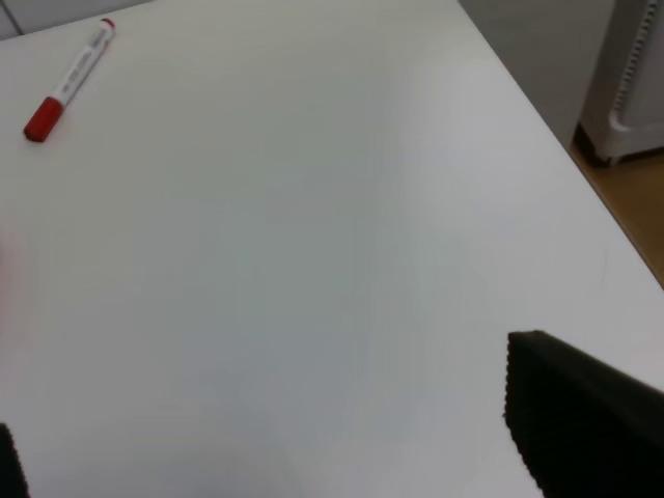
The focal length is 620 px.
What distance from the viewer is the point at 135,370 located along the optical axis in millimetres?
352

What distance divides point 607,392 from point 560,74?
0.863m

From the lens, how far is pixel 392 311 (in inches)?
14.00

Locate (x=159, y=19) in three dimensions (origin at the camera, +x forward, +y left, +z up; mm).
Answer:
(593, 160, 220)

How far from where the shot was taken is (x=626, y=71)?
1.097 m

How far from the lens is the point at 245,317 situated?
0.365 metres

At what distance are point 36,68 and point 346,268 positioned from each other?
37.4 centimetres

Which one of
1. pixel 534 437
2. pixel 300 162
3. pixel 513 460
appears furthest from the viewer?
pixel 300 162

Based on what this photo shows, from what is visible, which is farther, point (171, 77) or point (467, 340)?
point (171, 77)

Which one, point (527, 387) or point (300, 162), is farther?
point (300, 162)

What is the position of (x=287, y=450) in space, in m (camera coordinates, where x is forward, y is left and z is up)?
(0.312, 0.021, -0.098)

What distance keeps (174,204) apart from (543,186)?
246mm

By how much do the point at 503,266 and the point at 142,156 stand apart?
276 millimetres

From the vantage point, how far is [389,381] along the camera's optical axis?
0.329 metres

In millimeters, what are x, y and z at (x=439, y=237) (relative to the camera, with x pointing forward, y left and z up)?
(386, -68, 10)

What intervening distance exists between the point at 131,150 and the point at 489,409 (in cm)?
32.3

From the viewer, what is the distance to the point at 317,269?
1.252 feet

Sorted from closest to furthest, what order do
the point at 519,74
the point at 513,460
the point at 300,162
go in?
the point at 513,460 → the point at 300,162 → the point at 519,74

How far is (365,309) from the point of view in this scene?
35.8 cm

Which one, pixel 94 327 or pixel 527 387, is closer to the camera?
pixel 527 387

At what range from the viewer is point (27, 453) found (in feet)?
1.074

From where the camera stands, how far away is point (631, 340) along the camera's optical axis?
32.7 cm

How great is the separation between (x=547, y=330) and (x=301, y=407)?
0.136m
